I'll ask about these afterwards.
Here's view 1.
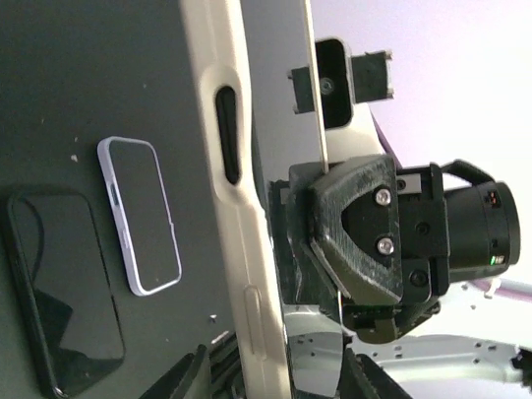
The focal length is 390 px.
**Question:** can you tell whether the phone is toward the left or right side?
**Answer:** Left.

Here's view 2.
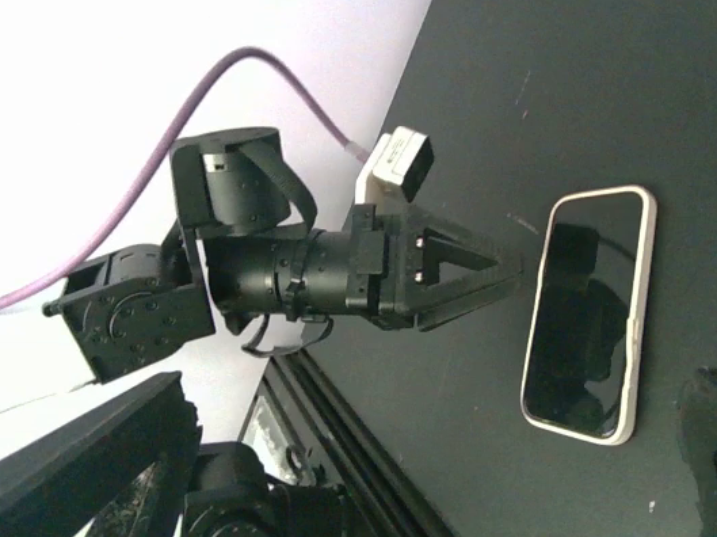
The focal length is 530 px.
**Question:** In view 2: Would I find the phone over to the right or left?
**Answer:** Right.

